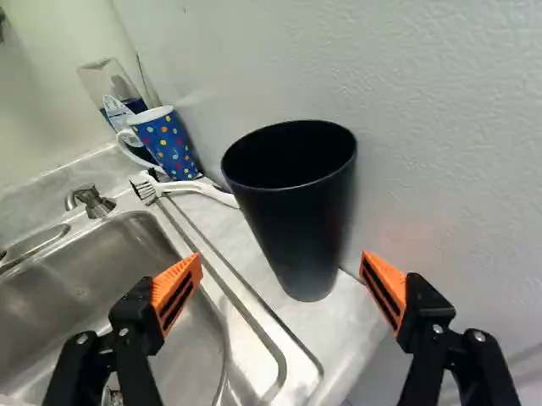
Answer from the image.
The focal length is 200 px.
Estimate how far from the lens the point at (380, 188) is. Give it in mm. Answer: approx. 148 millimetres
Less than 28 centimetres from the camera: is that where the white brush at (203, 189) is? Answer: no
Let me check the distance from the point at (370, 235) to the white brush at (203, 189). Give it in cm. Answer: approx. 31.1 centimetres
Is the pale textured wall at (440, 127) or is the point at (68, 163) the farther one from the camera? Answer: the point at (68, 163)
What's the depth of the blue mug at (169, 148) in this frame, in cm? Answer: approx. 39.7 centimetres
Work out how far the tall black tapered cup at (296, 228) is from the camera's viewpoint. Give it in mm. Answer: approx. 127 millimetres
